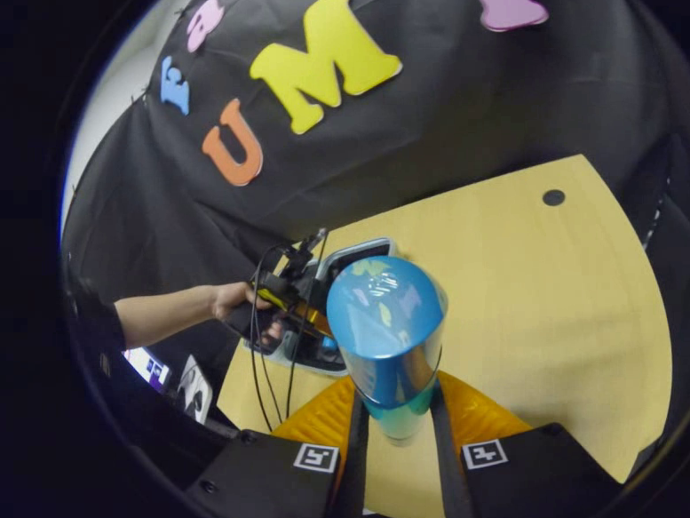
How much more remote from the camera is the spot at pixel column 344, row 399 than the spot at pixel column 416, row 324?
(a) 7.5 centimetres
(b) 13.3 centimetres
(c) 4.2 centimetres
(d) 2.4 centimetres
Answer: c
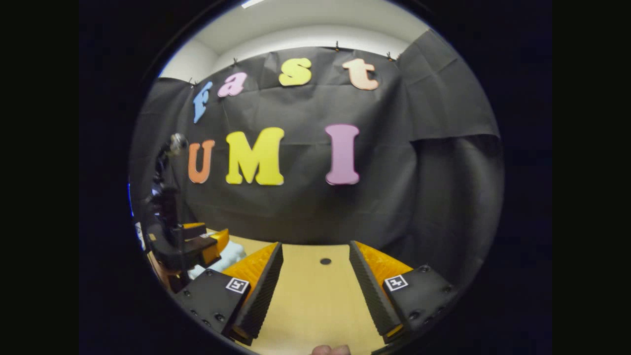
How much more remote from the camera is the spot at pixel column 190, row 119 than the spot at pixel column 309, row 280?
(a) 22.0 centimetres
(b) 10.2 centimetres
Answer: a
